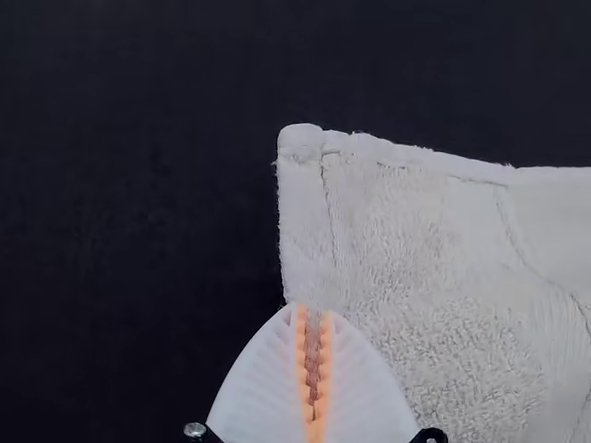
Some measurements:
**Question:** Which is nearer to the camera, would you say: the surface at [101, 121] or the surface at [78, 406]?
**Answer:** surface at [78, 406]

**Question:** How far away from the viewer does the surface at [42, 387] sit, in centimeters? A rough figure will do.
**Answer:** 15

**Question:** Camera-to-towel near [434, 249] range, in centimeters? A rough figure will do.
**Answer:** 15

**Question:** Depth of the surface at [63, 284] from the viewer, in centimeters? A rough figure will do.
**Answer:** 17

